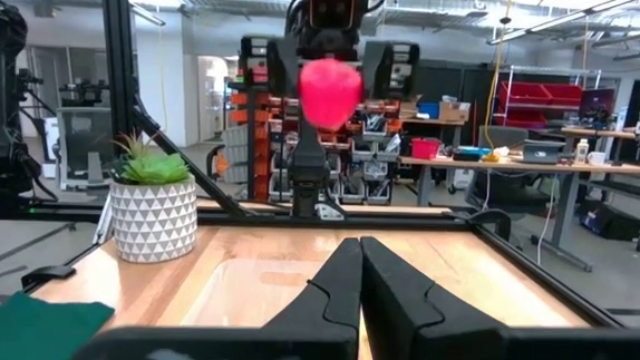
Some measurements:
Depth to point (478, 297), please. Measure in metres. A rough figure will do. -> Its depth is about 0.52 m.
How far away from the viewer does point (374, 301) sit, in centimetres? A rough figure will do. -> About 8 cm.
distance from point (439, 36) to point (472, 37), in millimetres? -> That's roughly 466 mm.
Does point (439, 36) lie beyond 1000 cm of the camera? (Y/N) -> N.
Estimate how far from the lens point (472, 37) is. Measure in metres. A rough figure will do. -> Maybe 5.17 m.
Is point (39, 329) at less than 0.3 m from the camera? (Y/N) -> N.
